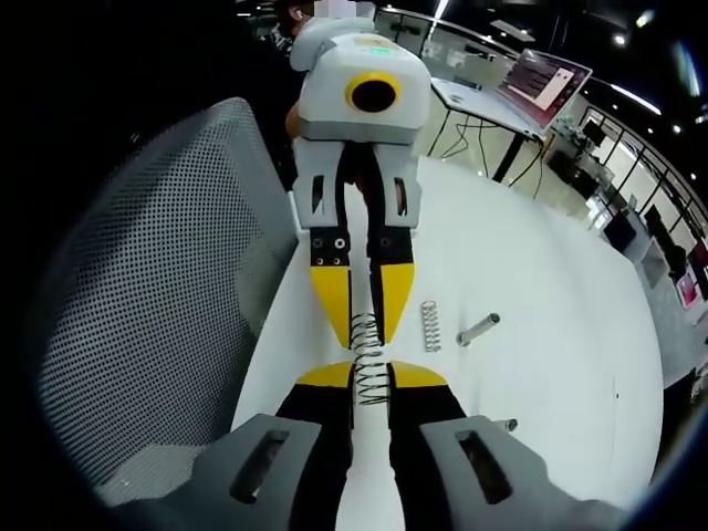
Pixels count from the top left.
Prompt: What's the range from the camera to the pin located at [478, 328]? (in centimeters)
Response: 19.3

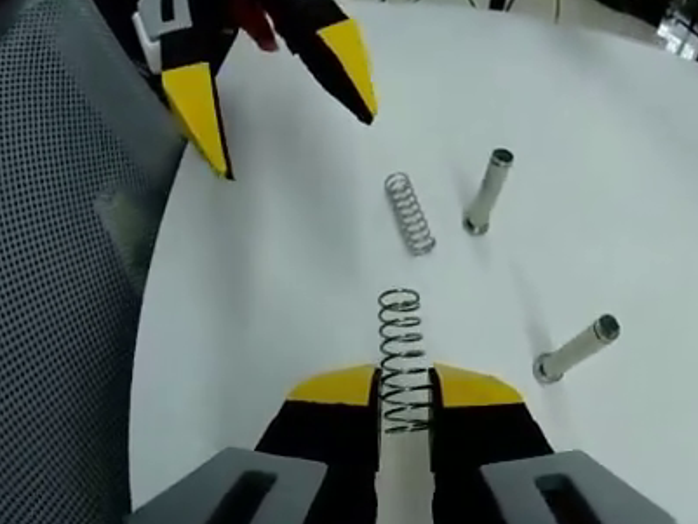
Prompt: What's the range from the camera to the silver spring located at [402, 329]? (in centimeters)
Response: 18.5

